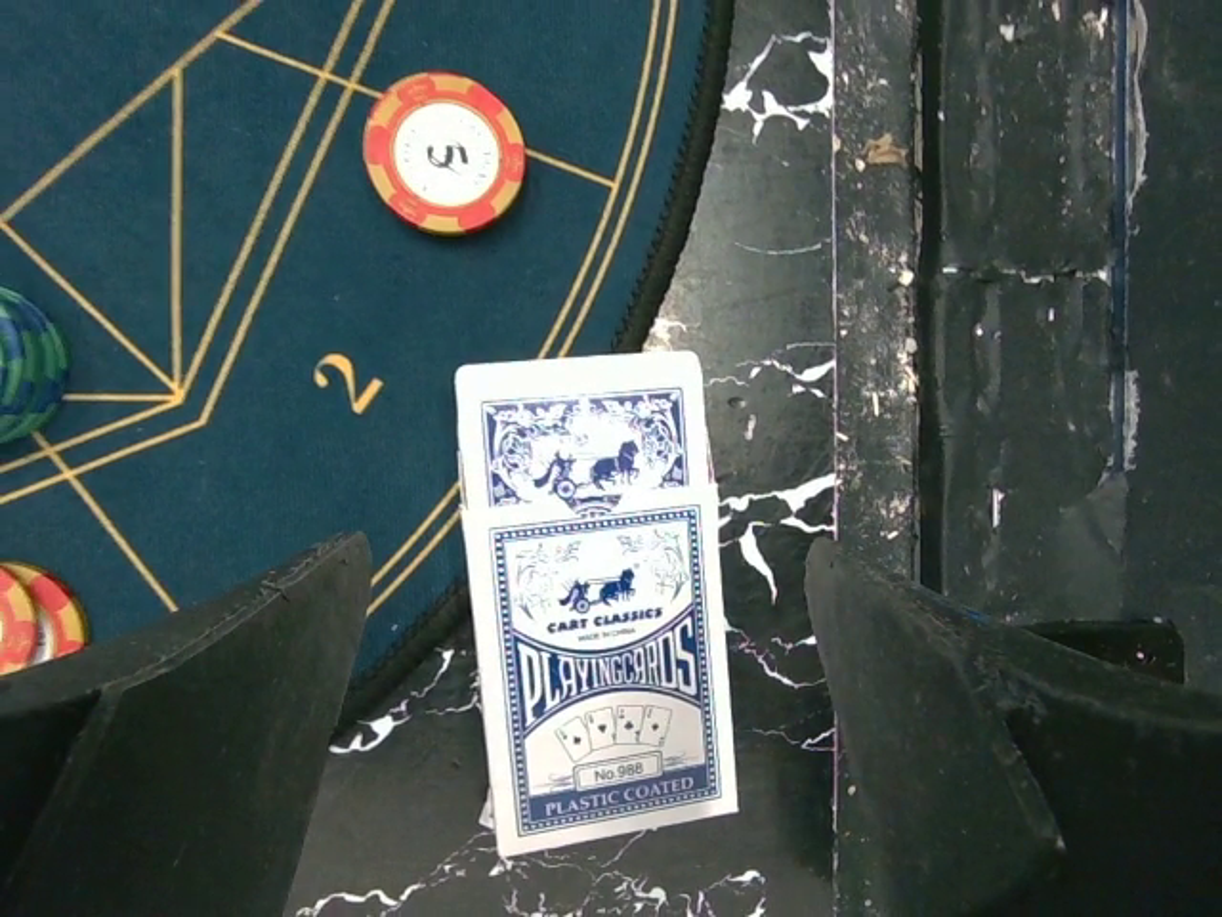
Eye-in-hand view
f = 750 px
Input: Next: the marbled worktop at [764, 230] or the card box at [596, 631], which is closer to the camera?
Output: the card box
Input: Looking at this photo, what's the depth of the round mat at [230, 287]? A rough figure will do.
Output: 192 millimeters
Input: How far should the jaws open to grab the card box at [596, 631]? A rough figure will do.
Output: 64 millimeters
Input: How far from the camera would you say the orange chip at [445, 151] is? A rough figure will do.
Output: 190 millimeters
